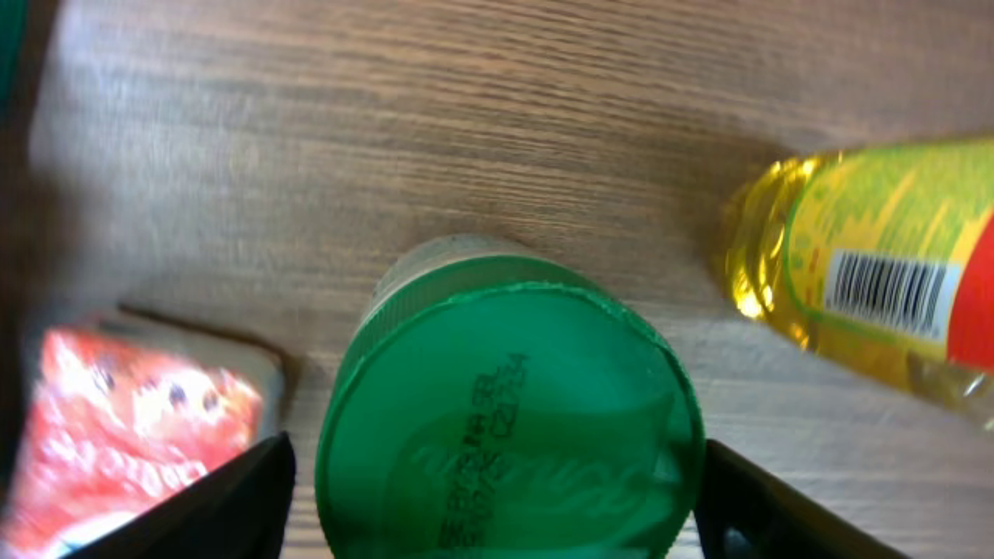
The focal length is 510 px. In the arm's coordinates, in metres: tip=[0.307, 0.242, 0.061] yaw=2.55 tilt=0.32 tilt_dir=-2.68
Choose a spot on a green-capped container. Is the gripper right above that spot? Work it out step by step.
Green-capped container: at (513, 447)
Spot straight below the gripper: (490, 463)
Error right in the image ≈ 0.001 m
Error up in the image ≈ 0.010 m
Image right, in the arm's axes = (cos(yaw), sin(yaw)) = (cos(2.55), sin(2.55)) = (-0.830, 0.558)
Image up, in the arm's axes = (-sin(yaw), cos(yaw)) = (-0.558, -0.830)
Move = error right × image right + error up × image up = 0.001 × (-0.830, 0.558) + 0.010 × (-0.558, -0.830) = (-0.006, -0.008) m
Goal = tip + move = (0.307, 0.242) + (-0.006, -0.008) = (0.301, 0.234) m
Length of the move = √((-0.006)² + (-0.008)²) = 0.010 m
Lined up (within 0.02 m)? 0.010 < 0.02, so yes
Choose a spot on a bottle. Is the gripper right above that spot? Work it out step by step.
Bottle: at (858, 253)
Spot straight below the gripper: (490, 463)
Error right in the image ≈ 0.092 m
Error up in the image ≈ 0.037 m
Image right, in the arm's axes = (cos(yaw), sin(yaw)) = (cos(2.55), sin(2.55)) = (-0.830, 0.558)
Image up, in the arm's axes = (-sin(yaw), cos(yaw)) = (-0.558, -0.830)
Move = error right × image right + error up × image up = 0.092 × (-0.830, 0.558) + 0.037 × (-0.558, -0.830) = (-0.097, 0.021) m
Goal = tip + move = (0.307, 0.242) + (-0.097, 0.021) = (0.210, 0.263) m
Length of the move = √((-0.097)² + 0.021²) = 0.099 m
Lined up (within 0.02 m)? 0.099 ≥ 0.02, so no
